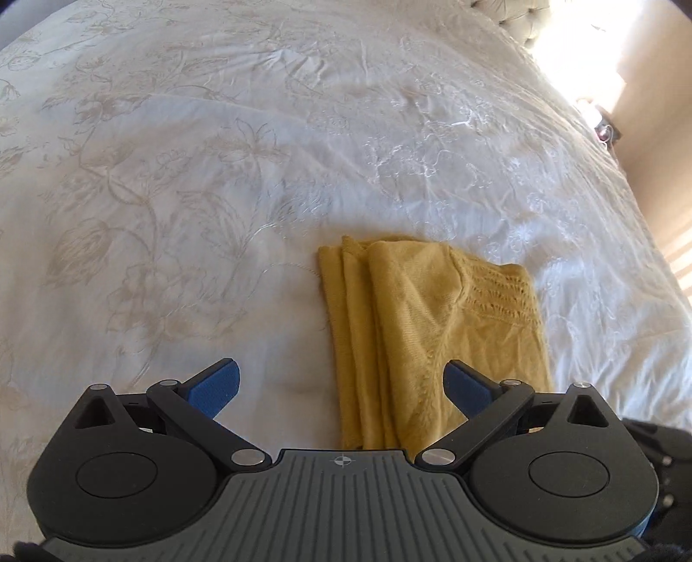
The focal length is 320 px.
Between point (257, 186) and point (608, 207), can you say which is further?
point (608, 207)

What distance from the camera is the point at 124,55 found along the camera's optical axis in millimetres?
276

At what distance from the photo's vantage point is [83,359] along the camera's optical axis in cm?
15.4

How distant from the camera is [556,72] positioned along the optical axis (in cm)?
113.7

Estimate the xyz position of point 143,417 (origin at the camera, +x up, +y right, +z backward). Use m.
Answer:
(-0.039, -0.060, -0.078)

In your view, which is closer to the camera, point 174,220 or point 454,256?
point 174,220

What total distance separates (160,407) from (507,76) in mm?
1181

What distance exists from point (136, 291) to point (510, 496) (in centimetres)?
22.3

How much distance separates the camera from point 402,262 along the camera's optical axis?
0.817 ft

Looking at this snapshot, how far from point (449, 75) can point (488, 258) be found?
0.497m

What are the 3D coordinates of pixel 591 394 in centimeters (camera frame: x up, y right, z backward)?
(-3.3, 7.7, -7.4)

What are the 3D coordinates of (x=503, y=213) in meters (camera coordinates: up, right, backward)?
(0.096, 0.205, -0.366)

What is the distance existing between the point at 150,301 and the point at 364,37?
0.630 meters

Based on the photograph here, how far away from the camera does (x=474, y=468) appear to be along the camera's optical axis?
0.053 metres

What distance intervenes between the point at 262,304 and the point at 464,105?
0.532m

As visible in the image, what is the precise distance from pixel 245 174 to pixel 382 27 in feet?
2.143

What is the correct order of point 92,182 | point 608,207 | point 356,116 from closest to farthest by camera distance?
point 92,182, point 356,116, point 608,207

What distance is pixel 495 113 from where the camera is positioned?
0.553m

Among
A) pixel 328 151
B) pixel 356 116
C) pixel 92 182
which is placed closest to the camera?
pixel 92 182

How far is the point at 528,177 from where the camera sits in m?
0.460

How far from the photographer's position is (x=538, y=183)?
1.531 feet

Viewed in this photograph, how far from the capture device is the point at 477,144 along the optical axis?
16.96 inches

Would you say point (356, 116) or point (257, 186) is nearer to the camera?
point (257, 186)
